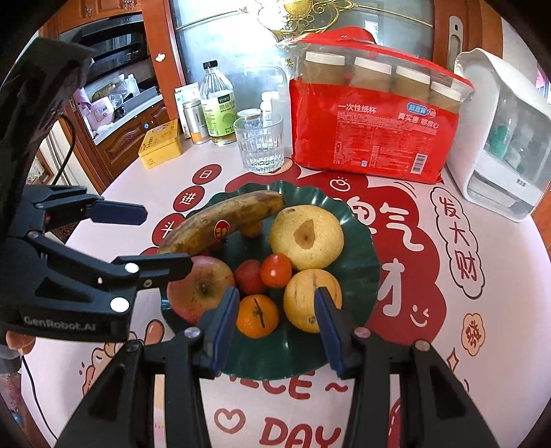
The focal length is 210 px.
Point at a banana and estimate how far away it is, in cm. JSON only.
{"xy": [226, 216], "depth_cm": 20.6}
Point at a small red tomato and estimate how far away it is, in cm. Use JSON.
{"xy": [276, 271], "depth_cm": 17.9}
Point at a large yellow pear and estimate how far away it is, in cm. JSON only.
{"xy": [307, 234], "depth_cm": 19.5}
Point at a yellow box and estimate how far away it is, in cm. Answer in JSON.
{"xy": [159, 146], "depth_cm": 39.3}
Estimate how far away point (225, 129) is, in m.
0.40
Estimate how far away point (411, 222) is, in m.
0.26
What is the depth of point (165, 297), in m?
0.19
